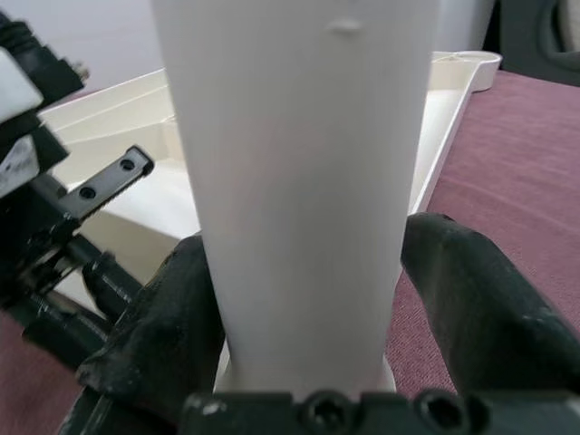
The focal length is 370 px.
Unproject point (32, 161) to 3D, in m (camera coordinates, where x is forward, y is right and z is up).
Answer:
(0.118, -0.084, 0.016)

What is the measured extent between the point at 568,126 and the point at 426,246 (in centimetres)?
35.8

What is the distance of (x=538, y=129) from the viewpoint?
33.5 centimetres

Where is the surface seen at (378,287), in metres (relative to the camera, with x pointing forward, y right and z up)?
(0.068, 0.016, -0.014)

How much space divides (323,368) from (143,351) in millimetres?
36

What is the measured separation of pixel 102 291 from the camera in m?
0.134

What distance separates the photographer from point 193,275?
69mm

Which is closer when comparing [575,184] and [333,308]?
[333,308]

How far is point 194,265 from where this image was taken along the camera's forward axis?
7.1 centimetres

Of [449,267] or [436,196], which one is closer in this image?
[449,267]

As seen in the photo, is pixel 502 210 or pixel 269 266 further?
pixel 502 210

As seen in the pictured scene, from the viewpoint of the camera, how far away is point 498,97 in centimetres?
41.1

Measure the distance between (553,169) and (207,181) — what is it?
0.298 metres

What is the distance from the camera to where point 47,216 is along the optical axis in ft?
0.411

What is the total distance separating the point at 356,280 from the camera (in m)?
0.064

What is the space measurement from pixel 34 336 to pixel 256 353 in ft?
0.324

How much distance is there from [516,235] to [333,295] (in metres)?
0.189

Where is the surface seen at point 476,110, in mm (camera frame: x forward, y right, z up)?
(384, 196, 108)

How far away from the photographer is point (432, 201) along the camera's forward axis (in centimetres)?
24.9

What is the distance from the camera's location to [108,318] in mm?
136

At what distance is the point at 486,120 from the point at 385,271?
1.167 feet
